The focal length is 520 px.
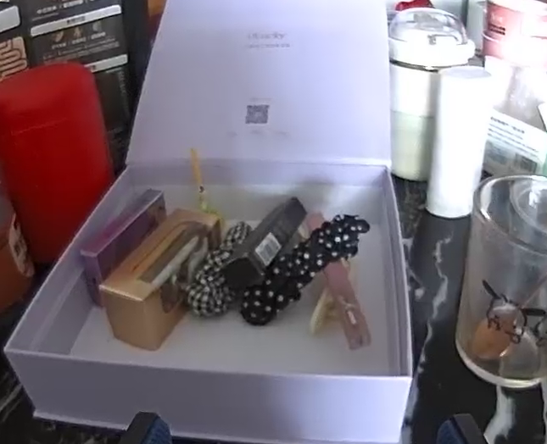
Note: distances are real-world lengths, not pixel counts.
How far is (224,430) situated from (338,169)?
0.752 feet

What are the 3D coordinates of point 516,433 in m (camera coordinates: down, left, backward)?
(0.118, -0.139, -0.256)

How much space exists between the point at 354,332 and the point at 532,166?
29.8cm

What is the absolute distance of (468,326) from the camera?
0.941 feet

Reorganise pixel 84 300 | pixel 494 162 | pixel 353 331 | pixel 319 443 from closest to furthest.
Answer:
1. pixel 319 443
2. pixel 353 331
3. pixel 84 300
4. pixel 494 162

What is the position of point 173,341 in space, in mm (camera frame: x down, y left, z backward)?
(78, 67, -333)

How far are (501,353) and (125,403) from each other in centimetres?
21.3

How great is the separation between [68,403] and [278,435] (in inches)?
4.88

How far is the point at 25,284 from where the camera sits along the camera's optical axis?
0.370 metres

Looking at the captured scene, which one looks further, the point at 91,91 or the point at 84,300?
the point at 91,91

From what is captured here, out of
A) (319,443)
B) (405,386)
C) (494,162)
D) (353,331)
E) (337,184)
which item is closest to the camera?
(405,386)

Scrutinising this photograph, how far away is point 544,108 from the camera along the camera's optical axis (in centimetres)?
44.6

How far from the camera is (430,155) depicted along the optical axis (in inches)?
18.58

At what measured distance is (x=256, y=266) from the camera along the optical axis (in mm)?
325

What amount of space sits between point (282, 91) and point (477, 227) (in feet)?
0.783

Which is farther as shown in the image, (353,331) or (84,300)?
(84,300)

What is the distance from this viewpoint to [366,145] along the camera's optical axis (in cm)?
41.5

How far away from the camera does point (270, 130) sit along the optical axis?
42.9cm

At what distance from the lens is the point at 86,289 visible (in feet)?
1.167

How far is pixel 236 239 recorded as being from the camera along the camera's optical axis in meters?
0.381

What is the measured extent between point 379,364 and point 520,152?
0.291 metres

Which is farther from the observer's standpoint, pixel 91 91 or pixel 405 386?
pixel 91 91

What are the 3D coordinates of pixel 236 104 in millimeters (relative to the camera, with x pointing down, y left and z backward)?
(-101, 33, -443)
